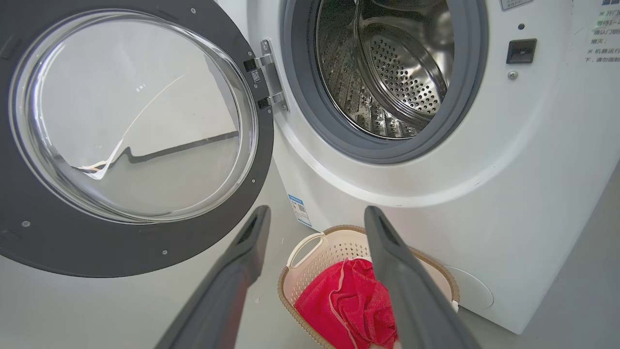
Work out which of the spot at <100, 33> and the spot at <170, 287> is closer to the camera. That's the spot at <100, 33>.
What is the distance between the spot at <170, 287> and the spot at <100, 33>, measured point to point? Approximately 0.705 m.
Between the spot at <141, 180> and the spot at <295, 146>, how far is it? Just about 0.323 m.
